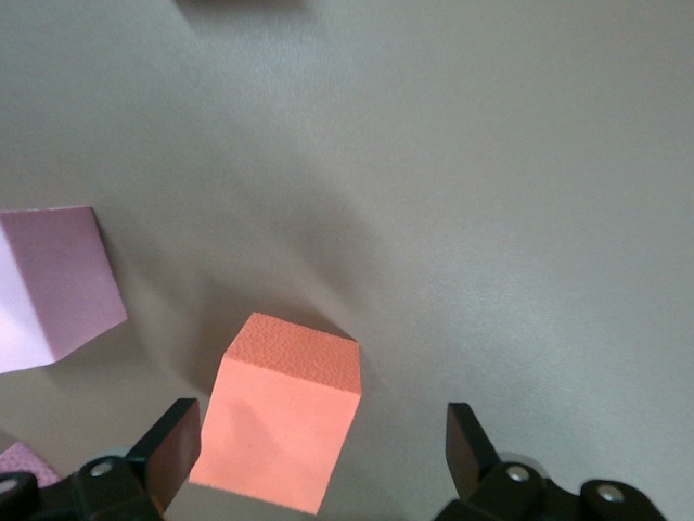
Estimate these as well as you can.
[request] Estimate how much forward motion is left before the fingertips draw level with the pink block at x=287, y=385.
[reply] 0.010 meters
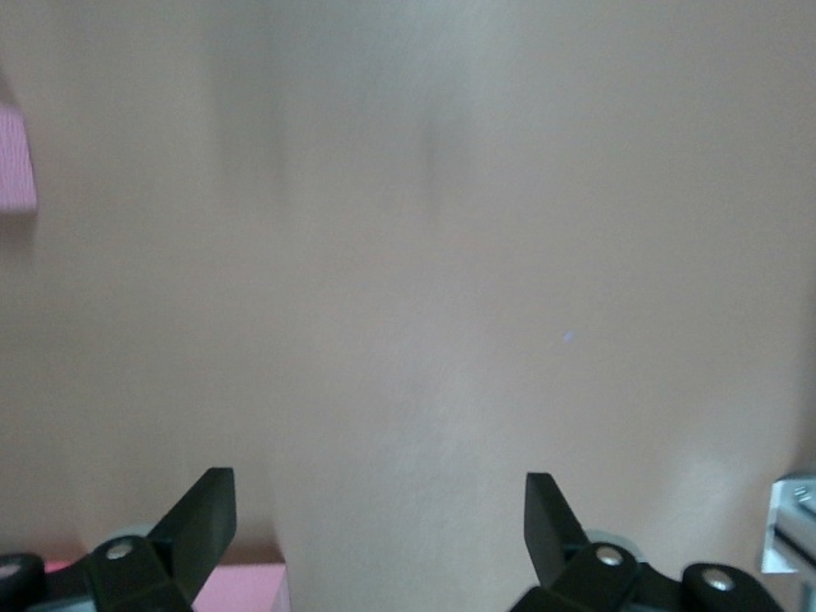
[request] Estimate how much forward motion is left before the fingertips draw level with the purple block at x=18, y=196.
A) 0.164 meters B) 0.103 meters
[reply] A)
